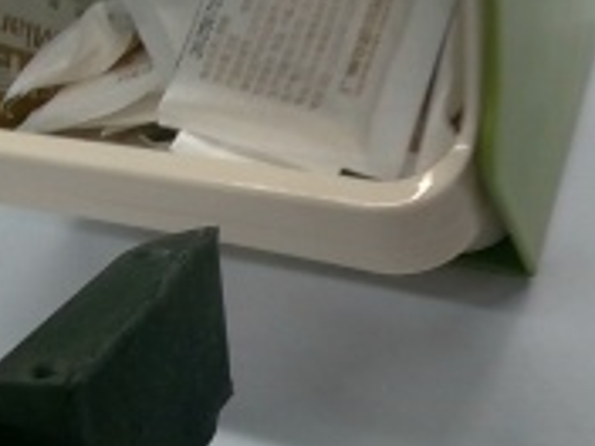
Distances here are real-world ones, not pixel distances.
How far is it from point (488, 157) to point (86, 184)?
80 mm

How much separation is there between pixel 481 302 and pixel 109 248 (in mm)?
108

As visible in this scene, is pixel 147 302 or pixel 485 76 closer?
pixel 147 302

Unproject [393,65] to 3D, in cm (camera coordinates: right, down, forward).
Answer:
(1.7, -2.8, 12.8)

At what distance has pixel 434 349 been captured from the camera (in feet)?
0.554

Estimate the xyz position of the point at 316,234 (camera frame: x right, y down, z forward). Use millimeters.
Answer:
(4, 2, 129)

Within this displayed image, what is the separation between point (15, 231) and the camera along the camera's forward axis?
239 millimetres

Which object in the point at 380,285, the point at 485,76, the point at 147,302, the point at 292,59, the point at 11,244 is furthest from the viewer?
the point at 11,244

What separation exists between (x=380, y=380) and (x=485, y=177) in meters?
0.069

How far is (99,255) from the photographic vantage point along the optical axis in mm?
223

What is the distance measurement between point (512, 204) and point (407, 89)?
0.094 feet

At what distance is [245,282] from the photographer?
0.200 m

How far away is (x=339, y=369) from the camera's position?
173mm

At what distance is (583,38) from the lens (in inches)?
7.65

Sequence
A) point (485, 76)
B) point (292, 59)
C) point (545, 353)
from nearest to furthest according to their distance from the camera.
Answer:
point (485, 76)
point (292, 59)
point (545, 353)

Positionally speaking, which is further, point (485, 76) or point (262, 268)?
point (262, 268)

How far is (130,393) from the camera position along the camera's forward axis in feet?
0.250

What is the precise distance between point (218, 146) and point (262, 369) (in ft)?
0.201

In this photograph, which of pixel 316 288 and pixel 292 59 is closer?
pixel 292 59

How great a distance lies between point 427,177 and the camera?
4.52 inches

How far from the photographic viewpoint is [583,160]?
19.5 centimetres

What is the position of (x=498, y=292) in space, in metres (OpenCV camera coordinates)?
(0.049, 0.017, 0.174)
